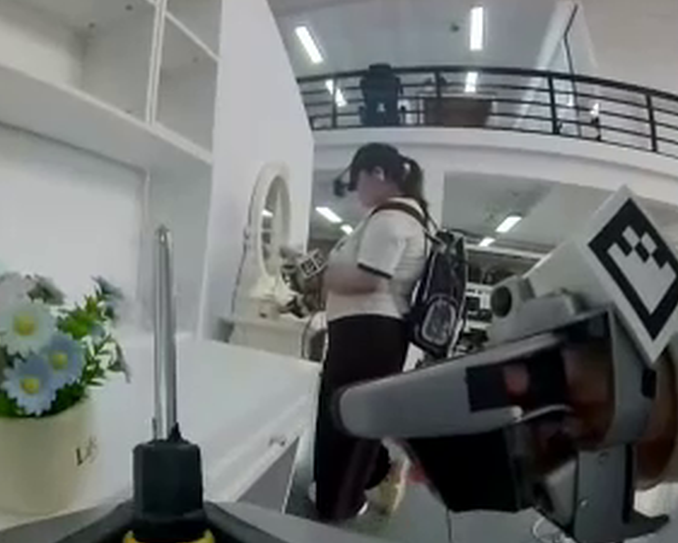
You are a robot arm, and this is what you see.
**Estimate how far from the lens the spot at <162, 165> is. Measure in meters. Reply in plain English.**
Looking through the camera, the spot at <162, 165> is about 0.963m away.

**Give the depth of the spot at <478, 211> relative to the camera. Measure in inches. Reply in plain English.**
In this image, the depth of the spot at <478, 211> is roughly 210.7in.

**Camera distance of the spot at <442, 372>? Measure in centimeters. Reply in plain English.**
The camera sees the spot at <442, 372> at a depth of 16.4cm.

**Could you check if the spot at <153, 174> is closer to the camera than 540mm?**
nope

